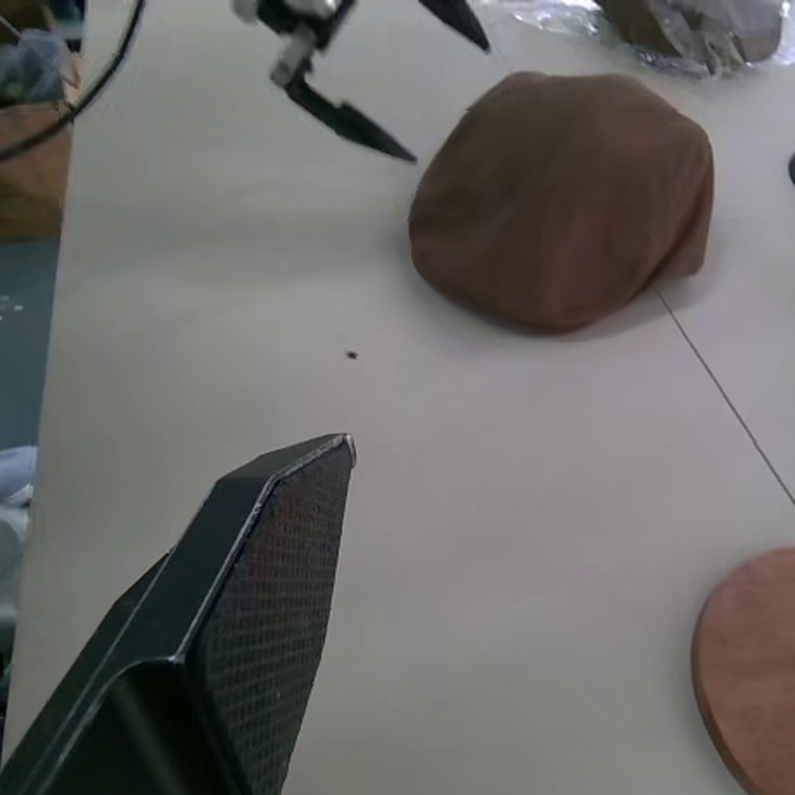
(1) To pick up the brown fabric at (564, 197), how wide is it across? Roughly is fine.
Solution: 0.20 m or so.
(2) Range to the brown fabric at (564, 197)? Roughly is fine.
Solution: The brown fabric at (564, 197) sits about 0.43 m away.
